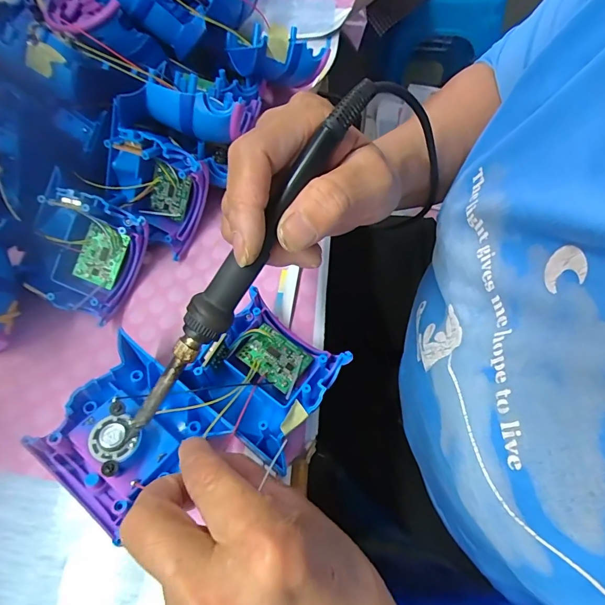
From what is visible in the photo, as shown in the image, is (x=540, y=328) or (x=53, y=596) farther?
(x=53, y=596)

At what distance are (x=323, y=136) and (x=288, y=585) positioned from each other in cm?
17.8

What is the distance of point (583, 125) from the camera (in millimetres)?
187

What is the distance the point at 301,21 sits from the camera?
1.434 ft

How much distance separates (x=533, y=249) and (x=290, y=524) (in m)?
0.173

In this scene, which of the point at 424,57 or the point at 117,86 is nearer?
the point at 117,86

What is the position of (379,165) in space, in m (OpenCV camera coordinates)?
(0.037, -0.066, 0.192)

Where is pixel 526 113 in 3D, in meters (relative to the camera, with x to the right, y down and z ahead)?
(0.129, -0.108, 0.229)

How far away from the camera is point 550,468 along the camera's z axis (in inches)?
6.60

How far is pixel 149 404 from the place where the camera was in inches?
7.94

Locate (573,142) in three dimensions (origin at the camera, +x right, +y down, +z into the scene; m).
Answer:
(0.130, -0.076, 0.190)

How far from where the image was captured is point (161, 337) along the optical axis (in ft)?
0.957

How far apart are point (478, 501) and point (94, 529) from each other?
0.707 ft

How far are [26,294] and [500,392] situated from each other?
0.304 metres

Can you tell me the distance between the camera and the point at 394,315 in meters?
0.444

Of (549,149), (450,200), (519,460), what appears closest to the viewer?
(519,460)

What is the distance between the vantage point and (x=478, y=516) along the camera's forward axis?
208 millimetres

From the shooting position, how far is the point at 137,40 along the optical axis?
0.311m

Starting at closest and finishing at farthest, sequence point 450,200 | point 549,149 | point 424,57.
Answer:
point 549,149 → point 450,200 → point 424,57

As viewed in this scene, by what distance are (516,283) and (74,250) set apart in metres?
0.289

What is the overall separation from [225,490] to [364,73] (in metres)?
1.150

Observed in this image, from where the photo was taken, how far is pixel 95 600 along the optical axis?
8.55 inches
